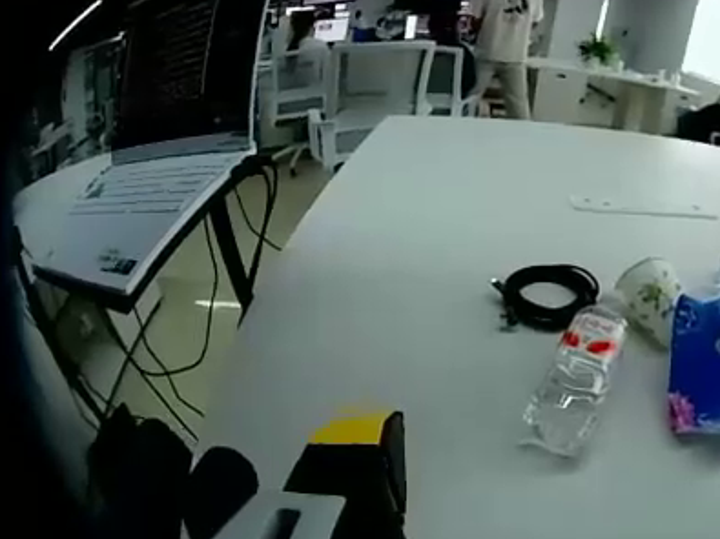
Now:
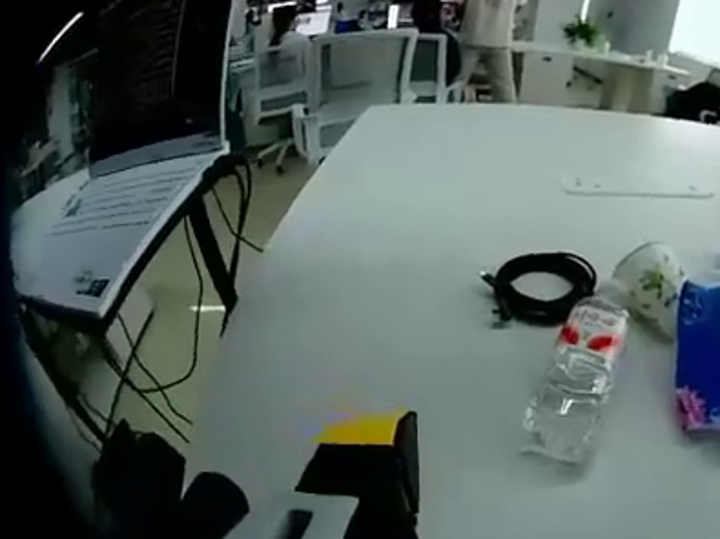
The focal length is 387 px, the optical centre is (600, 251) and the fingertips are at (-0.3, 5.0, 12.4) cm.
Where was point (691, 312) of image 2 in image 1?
[685, 322]
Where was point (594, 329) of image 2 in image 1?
[593, 334]
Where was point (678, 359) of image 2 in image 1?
[672, 367]
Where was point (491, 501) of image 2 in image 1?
[489, 488]
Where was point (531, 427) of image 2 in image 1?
[531, 420]
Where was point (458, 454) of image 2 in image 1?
[461, 444]
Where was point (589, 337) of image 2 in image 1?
[589, 341]
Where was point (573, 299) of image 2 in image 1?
[576, 307]
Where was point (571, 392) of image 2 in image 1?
[571, 389]
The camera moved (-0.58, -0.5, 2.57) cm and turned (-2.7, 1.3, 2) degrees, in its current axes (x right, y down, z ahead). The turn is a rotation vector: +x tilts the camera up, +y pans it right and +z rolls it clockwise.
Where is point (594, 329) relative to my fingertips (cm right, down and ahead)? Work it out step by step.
Match in image 1: (593, 334)
Lens distortion: too large to triangulate
Estimated depth ≈ 29.0 cm
Right of the camera = (x − centre x) × depth ÷ focal length = (594 − 600) × 29.0 ÷ 387 = -0.4 cm
Down from the camera = (y − centre y) × depth ÷ focal length = (329 − 251) × 29.0 ÷ 387 = 5.8 cm
From the fingertips = (right, down, depth) − fingertips = (-0.4, 5.8, 29.0) − (-0.3, 5.0, 12.4) = (-0.1, 0.8, 16.6) cm
Would the fingertips close on that exact spot? no
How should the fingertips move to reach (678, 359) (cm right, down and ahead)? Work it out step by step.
Match in image 1: (672, 367)
Lens distortion: small
With the camera's turn undone = (672, 367) rotated by (2.7, -1.3, -2) degrees = (666, 345)
Disparity in y = 345 − 359 = -14 px
Pixels from centre = 345 − 251 = 94 px
Depth = (focal length × move down − pixels from centre × move ahead) ÷ disparity = (387 × (-0.5) − 94 × 2.57) ÷ (-14) = (-193.5 − 241.58) ÷ (-14) = -435.08 ÷ (-14) = 31.1 cm
Right of the camera ≈ 6.6 cm
Down from the camera ≈ 9.1 cm
From the fingertips = (right, down, depth) − fingertips = (6.6, 9.1, 31.1) − (-0.3, 5.0, 12.4) = (6.9, 4.1, 18.7) cm
Would the fingertips close on that exact spot? no
